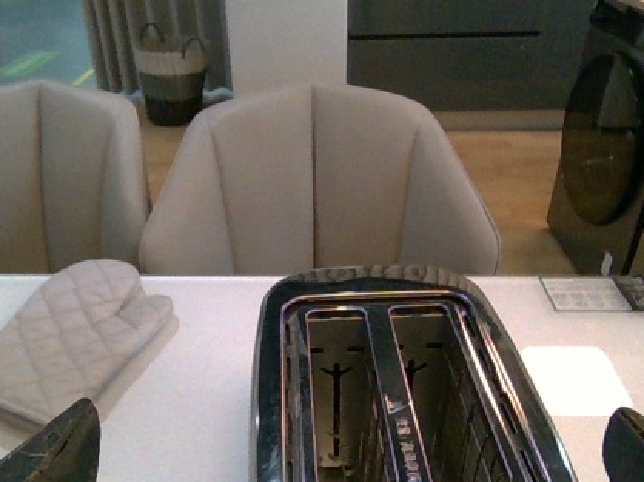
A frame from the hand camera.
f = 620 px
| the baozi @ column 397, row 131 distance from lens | Not in this picture. |
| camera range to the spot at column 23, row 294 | 74 centimetres. |
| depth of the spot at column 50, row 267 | 101 centimetres. |
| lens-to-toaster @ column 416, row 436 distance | 30 centimetres. |
